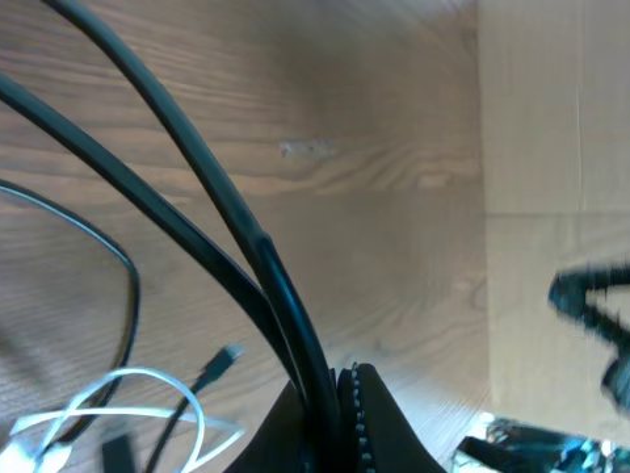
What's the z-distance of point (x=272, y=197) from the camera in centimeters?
39.3 centimeters
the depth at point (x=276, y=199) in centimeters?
39.5 centimeters
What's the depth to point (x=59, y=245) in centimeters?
26.1 centimeters
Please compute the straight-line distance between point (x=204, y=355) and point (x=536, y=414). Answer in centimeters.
73.3 centimeters
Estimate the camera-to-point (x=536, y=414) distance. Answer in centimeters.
79.7 centimeters
